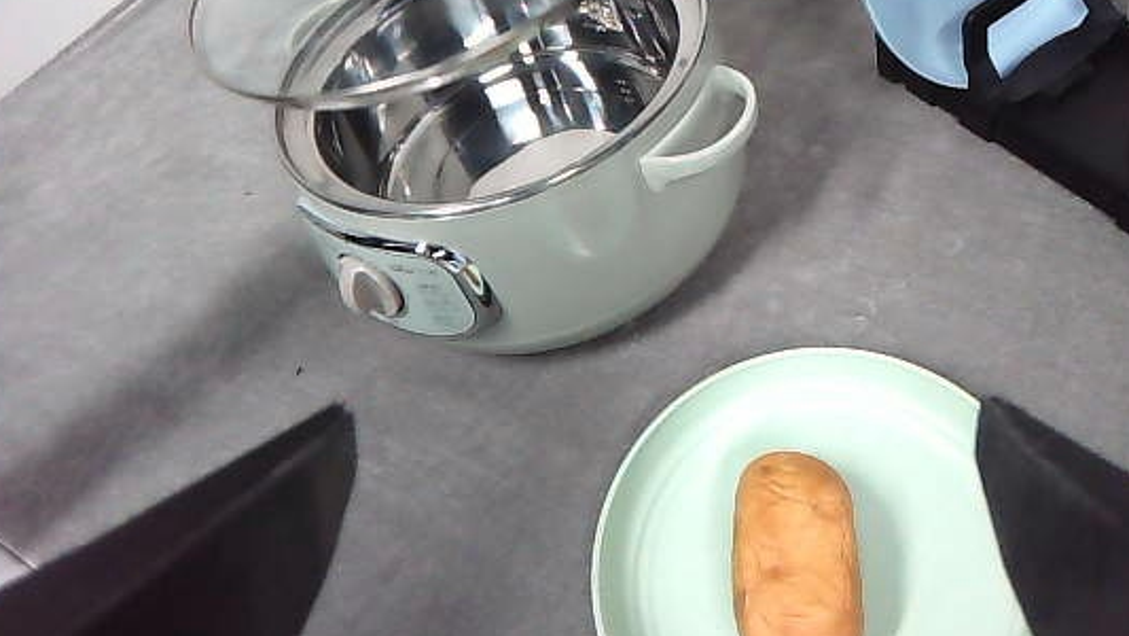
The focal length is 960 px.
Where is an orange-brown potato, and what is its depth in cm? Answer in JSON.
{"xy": [797, 560], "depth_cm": 37.9}
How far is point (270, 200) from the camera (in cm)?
67.3
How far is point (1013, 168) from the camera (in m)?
0.556
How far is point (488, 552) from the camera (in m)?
0.467
